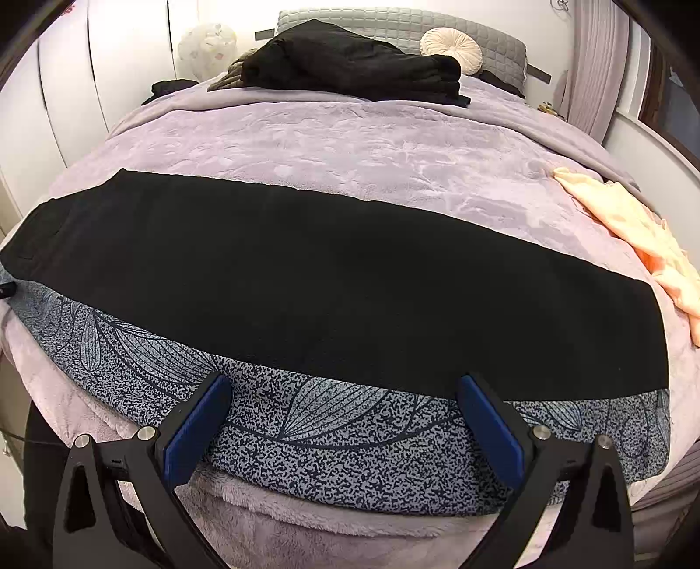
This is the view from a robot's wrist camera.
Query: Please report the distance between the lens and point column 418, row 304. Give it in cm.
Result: 12.9
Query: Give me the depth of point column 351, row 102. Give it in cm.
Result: 39.7
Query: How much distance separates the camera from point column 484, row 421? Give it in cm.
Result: 8.1
